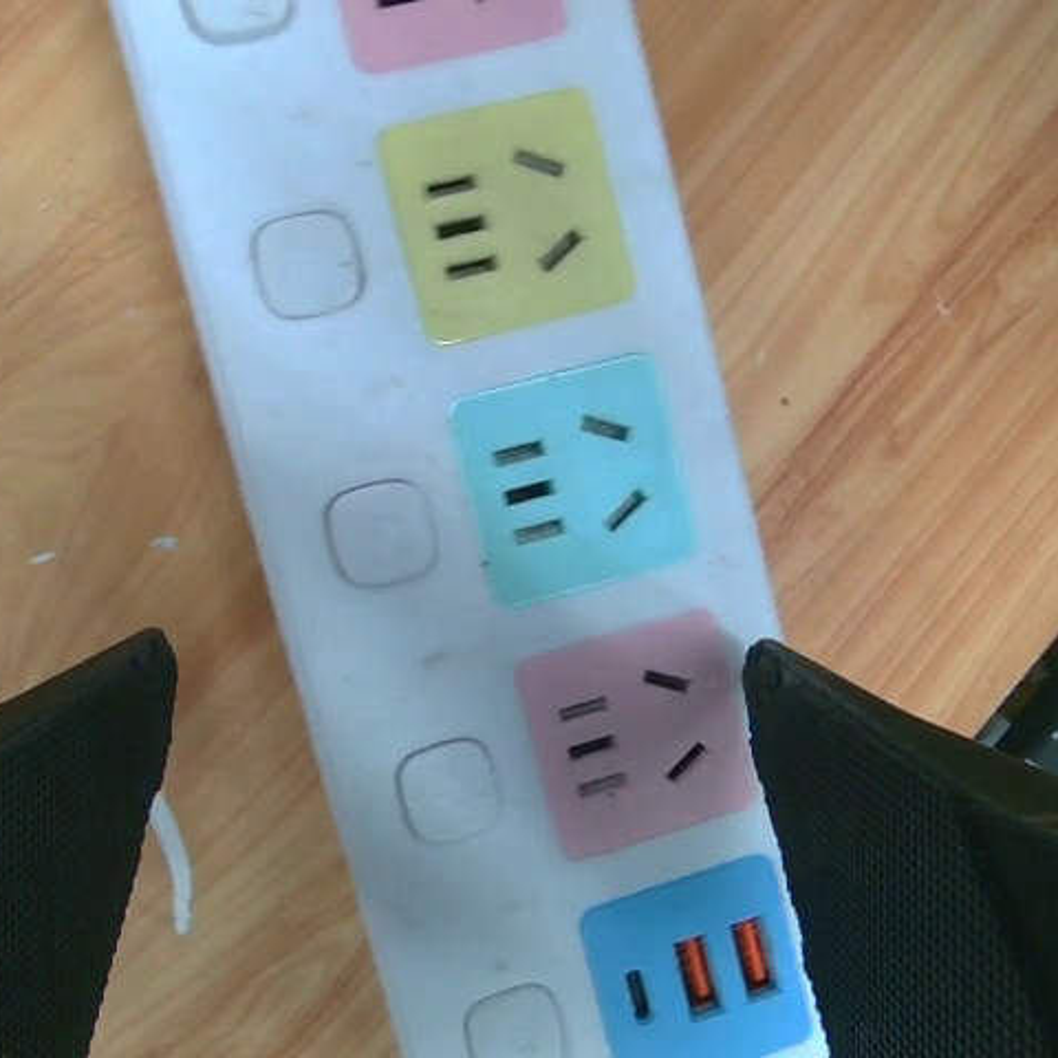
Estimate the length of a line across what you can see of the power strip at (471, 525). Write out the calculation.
Physical size ≈ 7.6 cm
Opposite edges: (267, 575), (739, 461)
Apparent size = √((739 - 267)² + (575 - 461)²) = 486 px
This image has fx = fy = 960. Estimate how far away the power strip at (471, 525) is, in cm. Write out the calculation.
Depth = focal length × physical size / apparent size = 960 × 7.6 / 486 = 15.0 cm
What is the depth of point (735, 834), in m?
0.154
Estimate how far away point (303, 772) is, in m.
0.175
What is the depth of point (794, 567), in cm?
18.5
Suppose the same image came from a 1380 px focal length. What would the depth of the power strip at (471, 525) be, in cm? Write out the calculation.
Depth = focal length × physical size / apparent size = 1380 × 7.6 / 486 = 21.6 cm
